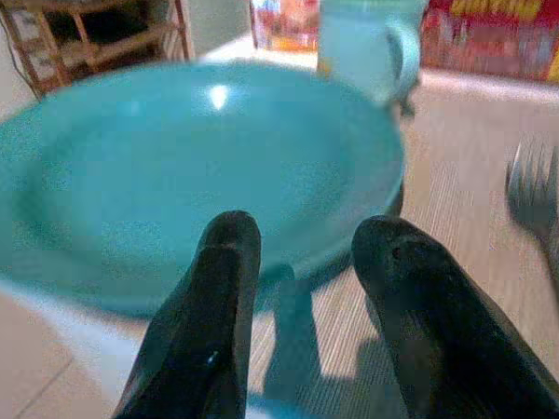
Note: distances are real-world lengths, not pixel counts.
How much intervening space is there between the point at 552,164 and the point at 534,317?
0.128 metres

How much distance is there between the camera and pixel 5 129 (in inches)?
8.27

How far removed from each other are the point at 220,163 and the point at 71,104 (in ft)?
0.361

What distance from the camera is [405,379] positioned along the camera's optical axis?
7.6cm

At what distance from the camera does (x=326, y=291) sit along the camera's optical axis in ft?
0.511

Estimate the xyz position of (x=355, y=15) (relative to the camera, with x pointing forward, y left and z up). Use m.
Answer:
(0.251, -0.051, 0.131)

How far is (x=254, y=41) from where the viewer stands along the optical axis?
0.432 m

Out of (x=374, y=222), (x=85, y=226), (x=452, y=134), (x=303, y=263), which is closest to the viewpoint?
(x=374, y=222)

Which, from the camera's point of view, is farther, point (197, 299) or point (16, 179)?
point (16, 179)

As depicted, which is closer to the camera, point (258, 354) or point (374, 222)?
point (374, 222)

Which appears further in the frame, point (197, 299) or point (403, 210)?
point (403, 210)

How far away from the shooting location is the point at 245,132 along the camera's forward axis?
253 millimetres

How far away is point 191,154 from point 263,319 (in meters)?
0.127

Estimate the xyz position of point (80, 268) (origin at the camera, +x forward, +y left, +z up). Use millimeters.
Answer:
(150, 79, -23)

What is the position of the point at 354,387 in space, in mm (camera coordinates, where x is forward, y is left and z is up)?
(126, -25, -59)

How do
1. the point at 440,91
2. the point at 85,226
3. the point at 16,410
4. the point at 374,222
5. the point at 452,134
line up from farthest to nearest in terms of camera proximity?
the point at 16,410, the point at 440,91, the point at 452,134, the point at 85,226, the point at 374,222

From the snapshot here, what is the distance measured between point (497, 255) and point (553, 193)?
0.226 feet

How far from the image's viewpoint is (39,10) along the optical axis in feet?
3.745

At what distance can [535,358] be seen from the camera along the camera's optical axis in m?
0.061

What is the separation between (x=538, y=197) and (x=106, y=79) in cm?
28.4

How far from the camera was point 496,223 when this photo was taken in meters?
0.189

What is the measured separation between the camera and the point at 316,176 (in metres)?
0.210

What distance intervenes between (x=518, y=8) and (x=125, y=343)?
37.7cm
